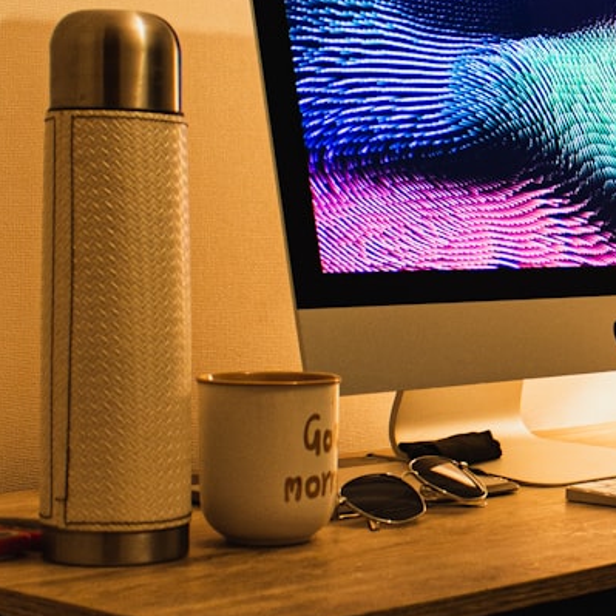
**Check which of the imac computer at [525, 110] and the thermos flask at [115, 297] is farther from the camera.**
The imac computer

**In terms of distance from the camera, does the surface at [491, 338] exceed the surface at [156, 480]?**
Yes

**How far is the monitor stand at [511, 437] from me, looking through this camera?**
Approximately 2.10 m

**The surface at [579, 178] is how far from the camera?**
Approximately 2.07 m

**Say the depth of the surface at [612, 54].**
Approximately 2.11 m

